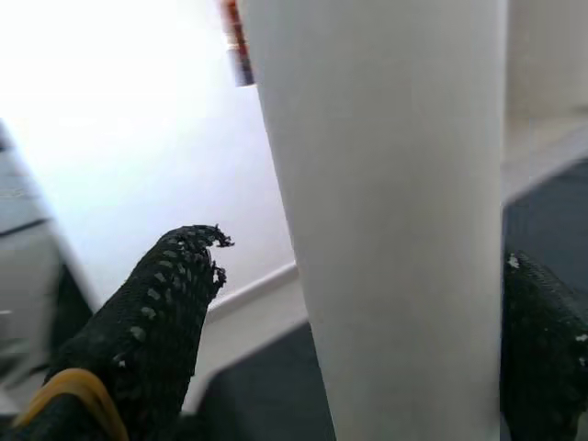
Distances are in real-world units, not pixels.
How far would I have to move to get from the point at (x=82, y=337) to the point at (x=568, y=389) in a straight line?
0.079 metres
Guess how far the point at (x=528, y=301) is from the lens.
0.069 metres
What's the depth to the point at (x=522, y=287)?
0.070 metres
Camera distance of the point at (x=340, y=401)?
0.077 metres
Estimate the distance that separates the point at (x=340, y=401) and the point at (x=522, y=287).
0.043 metres
Say how far the point at (x=303, y=232) is from the point at (x=528, y=301).
0.045 metres
